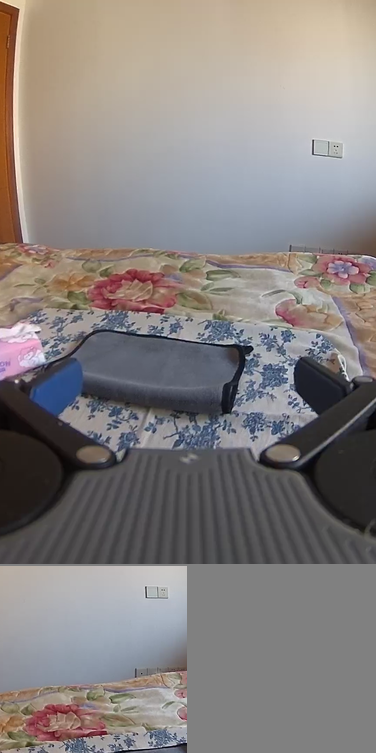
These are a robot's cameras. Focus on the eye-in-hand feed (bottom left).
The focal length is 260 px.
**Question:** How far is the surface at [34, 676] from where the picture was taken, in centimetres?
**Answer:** Approximately 180.9 centimetres.

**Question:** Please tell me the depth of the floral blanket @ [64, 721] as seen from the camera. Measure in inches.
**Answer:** Approximately 32.5 inches.

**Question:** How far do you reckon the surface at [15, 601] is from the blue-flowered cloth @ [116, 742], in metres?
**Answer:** Approximately 1.338 metres.

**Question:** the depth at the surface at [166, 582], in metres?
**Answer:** Approximately 1.775 metres.

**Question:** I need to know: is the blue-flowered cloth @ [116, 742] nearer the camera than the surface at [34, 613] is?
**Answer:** Yes.

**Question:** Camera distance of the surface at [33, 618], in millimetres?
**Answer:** Approximately 1725 millimetres.

